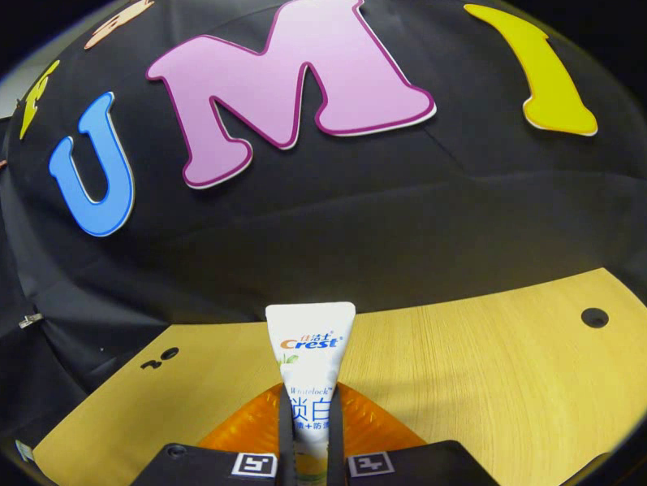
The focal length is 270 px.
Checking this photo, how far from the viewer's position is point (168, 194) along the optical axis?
0.366 metres

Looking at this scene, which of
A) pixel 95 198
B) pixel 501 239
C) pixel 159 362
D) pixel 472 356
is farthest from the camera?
pixel 159 362

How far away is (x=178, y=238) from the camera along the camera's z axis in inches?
16.16

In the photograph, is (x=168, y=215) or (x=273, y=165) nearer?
(x=273, y=165)

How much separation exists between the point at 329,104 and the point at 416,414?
16.33 inches

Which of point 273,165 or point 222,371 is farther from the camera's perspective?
point 222,371

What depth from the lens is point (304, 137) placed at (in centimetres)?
30.7

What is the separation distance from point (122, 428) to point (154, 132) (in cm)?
57.9

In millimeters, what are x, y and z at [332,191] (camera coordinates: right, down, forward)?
(12, -77, 338)

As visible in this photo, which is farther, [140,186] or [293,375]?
[140,186]

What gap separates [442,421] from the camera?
18.8 centimetres

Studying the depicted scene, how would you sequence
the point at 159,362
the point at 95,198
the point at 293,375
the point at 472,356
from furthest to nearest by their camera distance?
1. the point at 159,362
2. the point at 95,198
3. the point at 472,356
4. the point at 293,375

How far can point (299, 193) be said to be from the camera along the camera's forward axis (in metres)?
0.345

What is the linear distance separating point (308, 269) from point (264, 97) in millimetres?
295

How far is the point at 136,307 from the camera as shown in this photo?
56.6 centimetres

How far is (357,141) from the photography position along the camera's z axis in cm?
30.1

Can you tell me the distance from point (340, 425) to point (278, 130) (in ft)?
1.109

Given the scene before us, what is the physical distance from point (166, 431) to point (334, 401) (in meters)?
0.364

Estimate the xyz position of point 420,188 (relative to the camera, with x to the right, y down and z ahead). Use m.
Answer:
(0.126, -0.081, 0.319)

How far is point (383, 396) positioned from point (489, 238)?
0.936 ft

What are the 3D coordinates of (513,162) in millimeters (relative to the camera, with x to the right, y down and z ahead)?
(261, -133, 273)

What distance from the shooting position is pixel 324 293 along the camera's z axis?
437 mm

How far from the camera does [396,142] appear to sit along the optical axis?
29.5 cm
